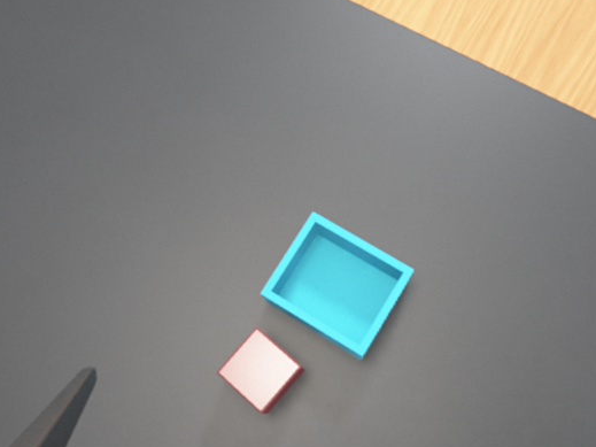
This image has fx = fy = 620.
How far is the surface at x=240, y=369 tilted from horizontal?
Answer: Around 0 deg
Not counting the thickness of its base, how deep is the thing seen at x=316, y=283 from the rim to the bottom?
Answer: Around 2.9 centimeters
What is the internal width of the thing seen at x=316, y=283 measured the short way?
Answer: Around 5.1 centimeters
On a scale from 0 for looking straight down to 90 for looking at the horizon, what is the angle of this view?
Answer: Around 18 deg
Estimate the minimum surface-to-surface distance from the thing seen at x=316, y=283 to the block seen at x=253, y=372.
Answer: Around 1.8 centimeters
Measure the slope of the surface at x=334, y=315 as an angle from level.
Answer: Around 0 deg
